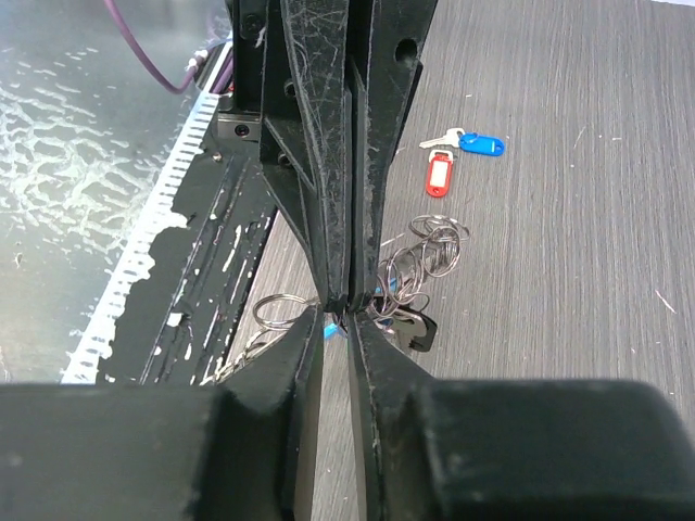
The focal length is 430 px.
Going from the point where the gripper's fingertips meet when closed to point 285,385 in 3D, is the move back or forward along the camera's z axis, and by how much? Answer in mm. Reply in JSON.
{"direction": "back", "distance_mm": 70}

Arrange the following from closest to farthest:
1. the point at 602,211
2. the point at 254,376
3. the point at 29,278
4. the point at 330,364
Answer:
the point at 254,376, the point at 330,364, the point at 29,278, the point at 602,211

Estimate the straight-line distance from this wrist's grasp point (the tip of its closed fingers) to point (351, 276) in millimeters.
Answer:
20

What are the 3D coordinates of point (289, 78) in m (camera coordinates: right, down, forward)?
(-0.019, -0.067, 0.152)

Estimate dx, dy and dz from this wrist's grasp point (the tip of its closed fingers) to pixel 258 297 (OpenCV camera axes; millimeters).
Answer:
(-73, 12, 240)

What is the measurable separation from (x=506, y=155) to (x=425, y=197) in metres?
0.105

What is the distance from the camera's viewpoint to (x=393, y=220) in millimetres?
421

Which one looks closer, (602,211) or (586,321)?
(586,321)

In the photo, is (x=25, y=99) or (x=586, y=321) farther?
(x=25, y=99)

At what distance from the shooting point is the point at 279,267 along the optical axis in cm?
40.2

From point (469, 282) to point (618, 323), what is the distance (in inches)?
5.34

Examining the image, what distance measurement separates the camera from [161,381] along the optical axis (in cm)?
36.0

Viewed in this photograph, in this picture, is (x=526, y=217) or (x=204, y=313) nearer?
(x=204, y=313)

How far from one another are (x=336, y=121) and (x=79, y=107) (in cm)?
47.4

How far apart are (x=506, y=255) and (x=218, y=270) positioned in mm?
273

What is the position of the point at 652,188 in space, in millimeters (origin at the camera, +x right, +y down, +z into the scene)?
(321, -80, 436)

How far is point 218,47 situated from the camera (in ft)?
1.692

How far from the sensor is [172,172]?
1.450 feet

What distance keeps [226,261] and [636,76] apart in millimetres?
516

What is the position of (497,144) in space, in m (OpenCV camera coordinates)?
(0.167, -0.129, 0.456)

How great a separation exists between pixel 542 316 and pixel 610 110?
272mm

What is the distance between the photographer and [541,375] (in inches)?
14.26

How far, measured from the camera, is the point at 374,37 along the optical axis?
0.128 m

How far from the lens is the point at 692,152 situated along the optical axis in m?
0.454

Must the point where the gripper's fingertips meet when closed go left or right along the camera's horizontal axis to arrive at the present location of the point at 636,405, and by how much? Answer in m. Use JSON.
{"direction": "right", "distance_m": 0.026}

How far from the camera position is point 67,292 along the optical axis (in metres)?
0.390

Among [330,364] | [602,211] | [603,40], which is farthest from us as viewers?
[603,40]
